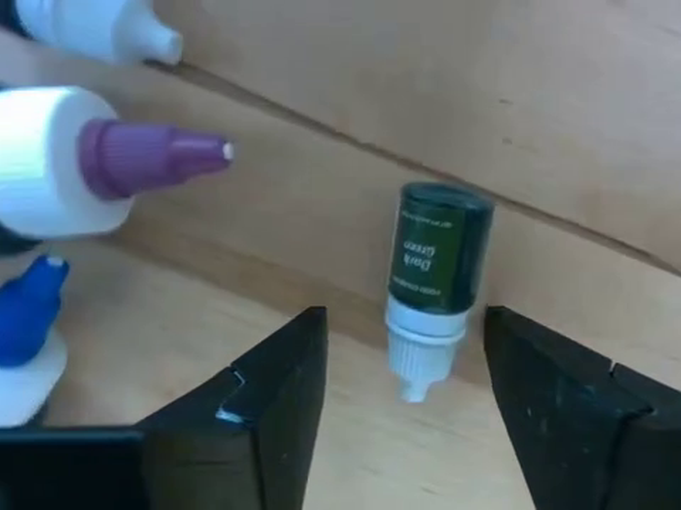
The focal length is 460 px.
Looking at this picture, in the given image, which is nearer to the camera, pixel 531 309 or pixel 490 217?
pixel 490 217

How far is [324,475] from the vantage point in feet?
0.426

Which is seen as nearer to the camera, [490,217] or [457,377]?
[490,217]

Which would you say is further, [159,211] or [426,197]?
[159,211]

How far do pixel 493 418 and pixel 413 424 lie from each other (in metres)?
0.021

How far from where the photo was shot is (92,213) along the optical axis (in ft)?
0.293

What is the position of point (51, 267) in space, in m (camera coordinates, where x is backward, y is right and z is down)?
(-0.095, -0.057, 0.002)

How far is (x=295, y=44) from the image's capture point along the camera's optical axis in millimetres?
98

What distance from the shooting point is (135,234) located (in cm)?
11.5

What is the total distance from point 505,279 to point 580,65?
1.91 inches

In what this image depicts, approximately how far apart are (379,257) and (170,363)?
6.3 cm

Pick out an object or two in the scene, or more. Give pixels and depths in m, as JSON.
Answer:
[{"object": "purple-tipped bottle", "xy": [47, 162], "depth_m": 0.083}, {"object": "dark green bottle", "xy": [440, 255], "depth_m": 0.086}, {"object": "blue-tipped bottle", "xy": [6, 333], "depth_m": 0.097}]

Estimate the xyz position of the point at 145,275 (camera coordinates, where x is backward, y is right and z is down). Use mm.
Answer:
(-118, -48, 5)

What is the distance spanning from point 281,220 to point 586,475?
7.8 centimetres

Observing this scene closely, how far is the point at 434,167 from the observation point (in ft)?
0.332

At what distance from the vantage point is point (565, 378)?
0.223ft

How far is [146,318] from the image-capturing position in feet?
0.400

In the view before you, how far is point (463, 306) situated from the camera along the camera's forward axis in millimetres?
91
